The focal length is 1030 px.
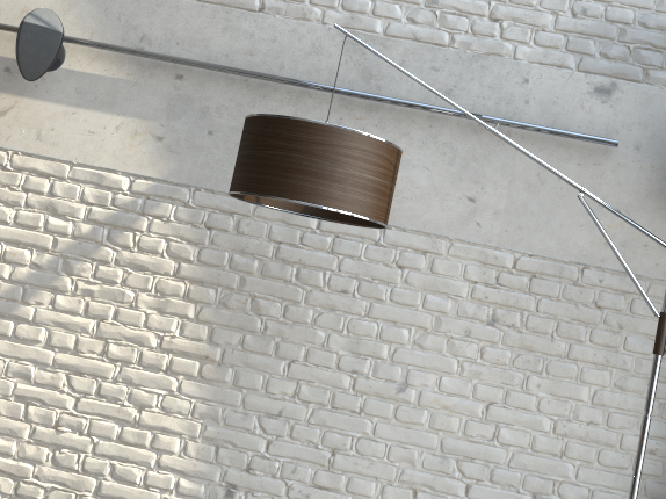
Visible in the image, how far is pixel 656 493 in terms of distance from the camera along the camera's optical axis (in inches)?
159

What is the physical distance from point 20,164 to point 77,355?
2.78ft

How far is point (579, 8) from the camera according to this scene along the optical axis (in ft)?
13.8

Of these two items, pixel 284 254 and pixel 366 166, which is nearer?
pixel 366 166

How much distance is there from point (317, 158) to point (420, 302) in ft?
3.73

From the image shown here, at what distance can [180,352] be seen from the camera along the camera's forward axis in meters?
4.29

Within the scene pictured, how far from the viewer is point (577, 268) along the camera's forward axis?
414 centimetres

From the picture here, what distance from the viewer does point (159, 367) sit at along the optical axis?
14.1 ft

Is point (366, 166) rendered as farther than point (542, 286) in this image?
No

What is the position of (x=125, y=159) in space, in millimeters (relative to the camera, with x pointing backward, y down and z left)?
(-4366, -381, 874)

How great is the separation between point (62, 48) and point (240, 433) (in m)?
1.80

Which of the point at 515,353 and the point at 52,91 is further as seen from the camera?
the point at 52,91

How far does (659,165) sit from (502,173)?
0.64 m

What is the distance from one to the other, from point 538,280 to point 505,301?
16cm

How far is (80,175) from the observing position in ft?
14.4

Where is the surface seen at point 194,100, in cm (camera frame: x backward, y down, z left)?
(-435, -63, 59)

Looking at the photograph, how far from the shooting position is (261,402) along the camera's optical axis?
424 centimetres

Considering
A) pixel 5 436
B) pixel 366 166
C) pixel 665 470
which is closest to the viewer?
pixel 366 166

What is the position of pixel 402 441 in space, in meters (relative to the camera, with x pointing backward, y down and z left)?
(-4.17, 0.77, -0.28)

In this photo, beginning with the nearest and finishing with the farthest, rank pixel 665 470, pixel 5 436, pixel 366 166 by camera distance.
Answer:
1. pixel 366 166
2. pixel 665 470
3. pixel 5 436

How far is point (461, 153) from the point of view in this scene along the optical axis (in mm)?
4218

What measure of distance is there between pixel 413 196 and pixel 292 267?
1.90ft

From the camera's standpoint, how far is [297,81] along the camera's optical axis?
14.0 feet
